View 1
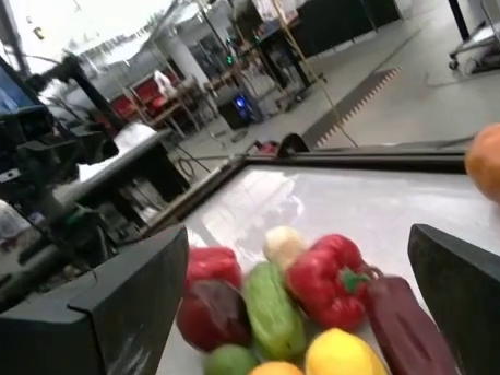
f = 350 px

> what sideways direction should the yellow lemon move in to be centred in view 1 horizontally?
left
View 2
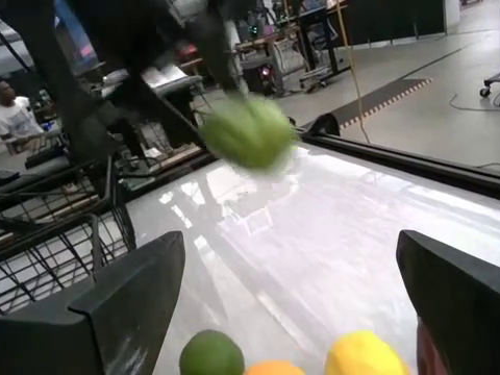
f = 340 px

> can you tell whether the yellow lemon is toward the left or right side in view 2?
right
